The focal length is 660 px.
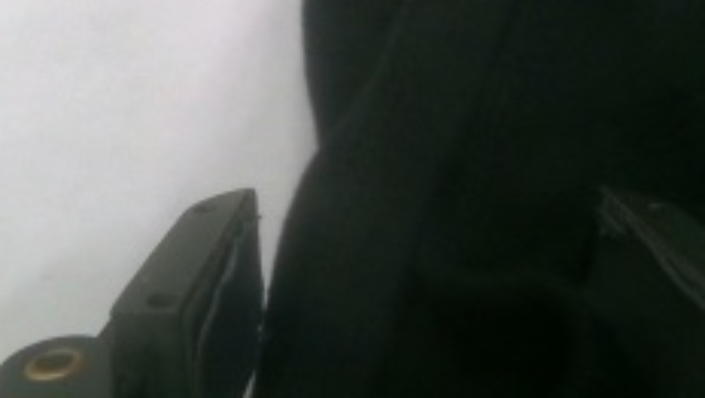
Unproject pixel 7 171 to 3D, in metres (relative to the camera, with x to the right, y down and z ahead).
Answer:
(-0.071, -0.006, 0.137)

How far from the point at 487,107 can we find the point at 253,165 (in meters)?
0.05

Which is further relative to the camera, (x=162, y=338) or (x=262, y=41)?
(x=262, y=41)

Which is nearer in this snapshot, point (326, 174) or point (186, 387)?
point (186, 387)

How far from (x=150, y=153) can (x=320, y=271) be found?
60mm

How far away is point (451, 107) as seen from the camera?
11.7 cm

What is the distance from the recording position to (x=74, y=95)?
14.6 centimetres

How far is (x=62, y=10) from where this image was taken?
0.16 metres

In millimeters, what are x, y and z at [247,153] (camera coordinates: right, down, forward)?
(-23, -10, 144)

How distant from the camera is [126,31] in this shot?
0.15 meters

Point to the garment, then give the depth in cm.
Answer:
[566, 107], 13.1 cm

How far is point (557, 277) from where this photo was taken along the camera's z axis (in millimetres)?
107

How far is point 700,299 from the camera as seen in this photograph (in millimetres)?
73

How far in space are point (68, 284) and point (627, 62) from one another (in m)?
0.12

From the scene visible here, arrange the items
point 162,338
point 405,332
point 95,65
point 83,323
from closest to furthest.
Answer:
point 162,338
point 405,332
point 83,323
point 95,65

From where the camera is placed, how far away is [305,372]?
0.317 ft

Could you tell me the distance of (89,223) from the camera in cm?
13.3
